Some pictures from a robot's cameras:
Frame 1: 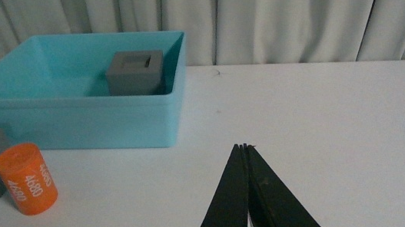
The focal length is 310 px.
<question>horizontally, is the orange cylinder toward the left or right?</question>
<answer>left</answer>
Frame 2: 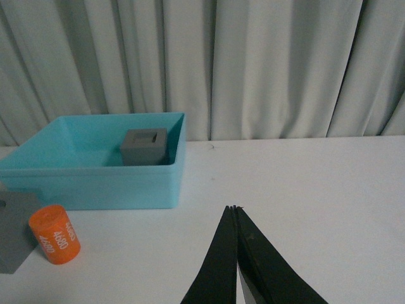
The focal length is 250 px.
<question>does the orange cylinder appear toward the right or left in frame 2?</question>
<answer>left</answer>
